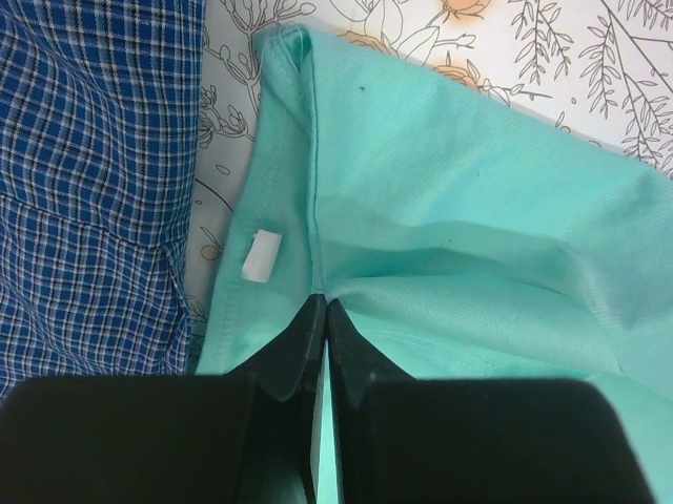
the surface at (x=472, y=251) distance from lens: 20.0 centimetres
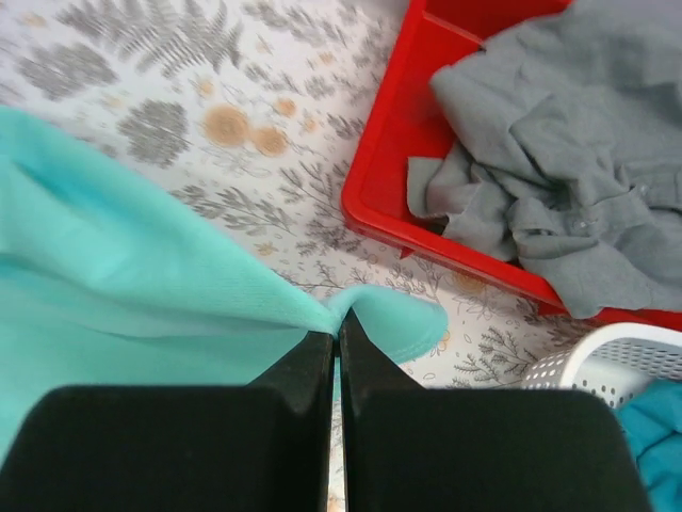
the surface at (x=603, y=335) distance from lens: 31.3 centimetres
